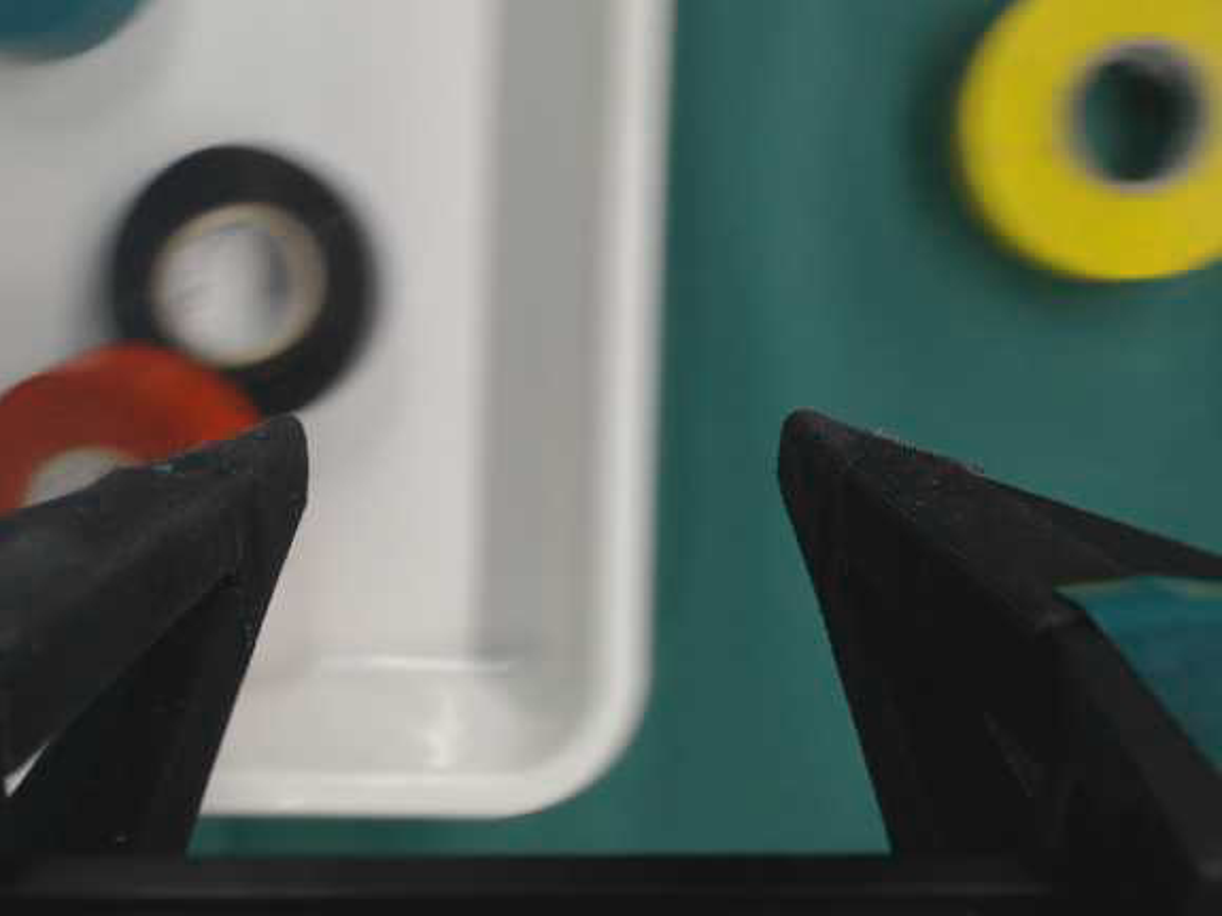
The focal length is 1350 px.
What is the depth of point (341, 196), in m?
0.320
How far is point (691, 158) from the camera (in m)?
0.336
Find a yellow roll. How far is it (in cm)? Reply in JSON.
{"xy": [1074, 219], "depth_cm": 31.2}
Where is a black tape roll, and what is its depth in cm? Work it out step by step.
Location: (232, 183)
Edges: (130, 209), (364, 331)
Span in pixels = √((364 - 130)² + (331 - 209)²) = 264 px
Physical span ≈ 6.4 cm
Depth = focal length · physical span / span in pixels = 1350 · 6.4 / 264 = 32.7 cm
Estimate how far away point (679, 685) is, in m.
0.340
